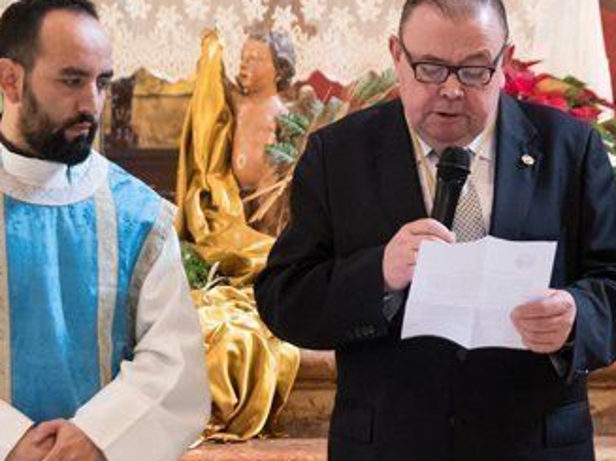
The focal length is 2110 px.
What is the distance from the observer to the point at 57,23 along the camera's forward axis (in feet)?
10.4

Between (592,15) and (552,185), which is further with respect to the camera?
(592,15)

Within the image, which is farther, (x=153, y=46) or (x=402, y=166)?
(x=153, y=46)

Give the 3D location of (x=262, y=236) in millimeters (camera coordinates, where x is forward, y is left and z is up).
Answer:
(5932, 127, -16)

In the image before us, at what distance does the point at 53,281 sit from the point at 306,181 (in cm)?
44

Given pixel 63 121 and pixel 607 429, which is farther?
pixel 607 429

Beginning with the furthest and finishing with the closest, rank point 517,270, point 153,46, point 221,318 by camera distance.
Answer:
point 153,46 → point 221,318 → point 517,270

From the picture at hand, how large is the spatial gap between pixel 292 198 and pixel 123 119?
583 centimetres

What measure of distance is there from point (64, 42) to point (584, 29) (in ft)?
10.9

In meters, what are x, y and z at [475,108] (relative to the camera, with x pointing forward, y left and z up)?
(3.15, -0.25, 0.18)

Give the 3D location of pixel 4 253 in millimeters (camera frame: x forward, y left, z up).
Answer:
(3286, 471, -35)

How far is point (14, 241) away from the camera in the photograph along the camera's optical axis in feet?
10.8

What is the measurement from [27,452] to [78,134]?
0.49 metres

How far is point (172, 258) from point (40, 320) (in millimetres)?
243

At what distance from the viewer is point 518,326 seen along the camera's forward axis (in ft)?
10.3

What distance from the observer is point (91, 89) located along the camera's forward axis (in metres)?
3.21

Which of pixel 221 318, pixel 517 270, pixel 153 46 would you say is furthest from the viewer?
pixel 153 46

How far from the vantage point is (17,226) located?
329cm

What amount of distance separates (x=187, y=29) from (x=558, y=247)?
3090 mm

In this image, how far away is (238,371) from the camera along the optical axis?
17.4 feet

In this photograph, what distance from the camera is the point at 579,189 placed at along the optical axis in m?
3.39

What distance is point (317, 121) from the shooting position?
6080mm

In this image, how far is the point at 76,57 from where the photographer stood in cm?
317
